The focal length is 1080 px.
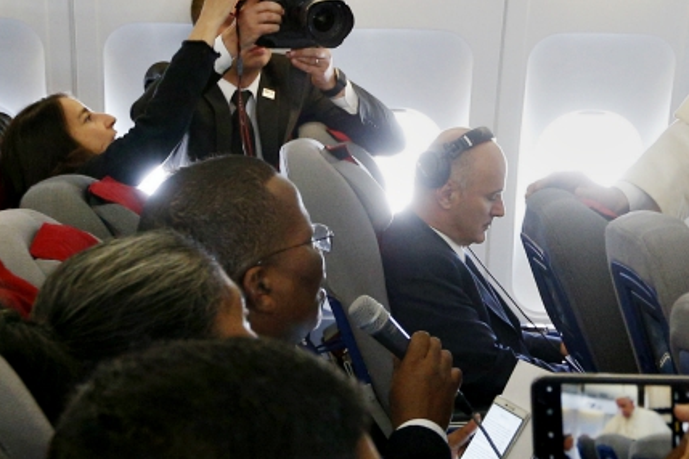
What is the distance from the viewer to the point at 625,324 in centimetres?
241

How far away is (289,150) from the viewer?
3.15 metres

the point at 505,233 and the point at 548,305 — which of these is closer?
the point at 548,305

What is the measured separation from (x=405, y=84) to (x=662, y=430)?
516cm

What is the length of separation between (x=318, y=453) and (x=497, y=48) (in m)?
5.53

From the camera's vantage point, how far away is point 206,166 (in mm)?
2218

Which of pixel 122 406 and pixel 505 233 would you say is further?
pixel 505 233

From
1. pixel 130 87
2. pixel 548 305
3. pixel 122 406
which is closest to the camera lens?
pixel 122 406

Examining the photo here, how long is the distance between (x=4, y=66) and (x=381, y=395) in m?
4.05

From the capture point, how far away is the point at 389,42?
630 centimetres

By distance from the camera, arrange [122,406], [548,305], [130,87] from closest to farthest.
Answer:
[122,406]
[548,305]
[130,87]

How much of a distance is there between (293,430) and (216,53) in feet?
9.35

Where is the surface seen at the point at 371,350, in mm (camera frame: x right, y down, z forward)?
(71, 322, 2864)

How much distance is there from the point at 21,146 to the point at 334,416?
2.79 meters

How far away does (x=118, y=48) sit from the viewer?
20.1 ft

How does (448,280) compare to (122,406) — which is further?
(448,280)

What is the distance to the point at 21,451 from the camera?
49.5 inches

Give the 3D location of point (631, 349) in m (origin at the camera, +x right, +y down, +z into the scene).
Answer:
(0.67, 0.28, 2.55)

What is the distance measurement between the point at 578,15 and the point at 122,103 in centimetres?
266

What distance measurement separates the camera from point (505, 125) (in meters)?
6.35

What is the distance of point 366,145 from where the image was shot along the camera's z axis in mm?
4883

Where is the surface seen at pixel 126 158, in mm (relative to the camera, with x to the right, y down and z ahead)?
(-698, -228, 3426)

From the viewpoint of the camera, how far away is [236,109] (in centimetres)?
450
